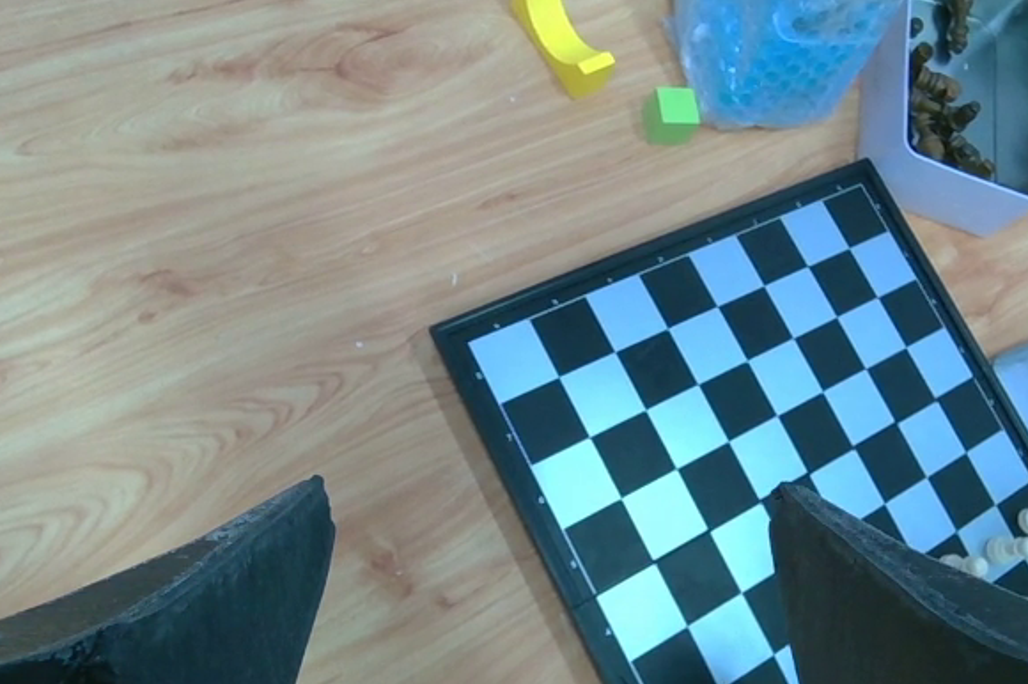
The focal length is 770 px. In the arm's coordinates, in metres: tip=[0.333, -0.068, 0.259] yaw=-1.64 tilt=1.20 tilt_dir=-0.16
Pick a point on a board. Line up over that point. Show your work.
Board: pixel (750, 357)
Spot straight below the gripper: (436, 584)
Offset right in the picture ≈ 0.169 m
Offset up in the picture ≈ 0.129 m
Picture right, in the arm's axes = (cos(yaw), sin(yaw)) = (cos(-1.64), sin(-1.64)) = (-0.069, -0.998)
Picture up, in the arm's axes = (-sin(yaw), cos(yaw)) = (0.998, -0.069)
Move = offset right * picture right + offset up * picture up = 0.169 * (-0.069, -0.998) + 0.129 * (0.998, -0.069) = (0.117, -0.178) m
Goal = tip + move = (0.333, -0.068) + (0.117, -0.178) = (0.450, -0.246) m
Distance to move = sqrt(0.117^2 + (-0.178)^2) = 0.213 m
Lined up already (within 0.02 m)? 0.213 >= 0.02, so no
